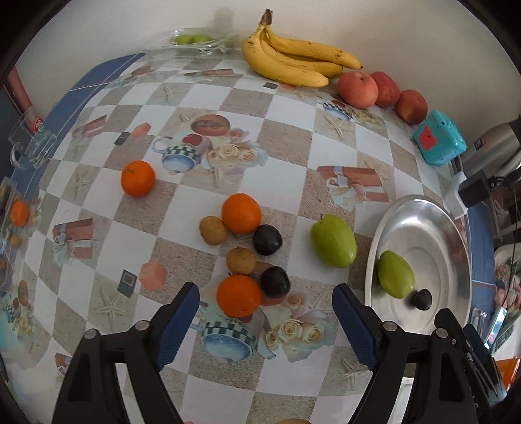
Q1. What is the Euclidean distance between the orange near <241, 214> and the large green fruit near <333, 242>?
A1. about 8.1 cm

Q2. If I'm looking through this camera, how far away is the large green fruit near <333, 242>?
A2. about 16.2 cm

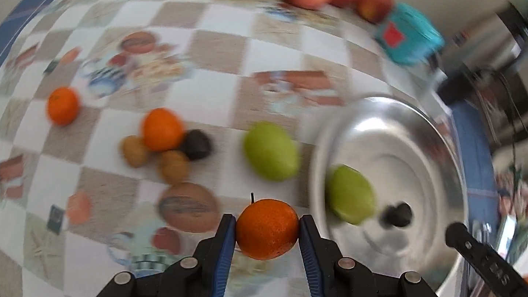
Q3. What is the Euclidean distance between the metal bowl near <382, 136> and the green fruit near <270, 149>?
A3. about 15.0 cm

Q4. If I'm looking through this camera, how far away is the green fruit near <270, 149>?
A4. about 16.2 cm

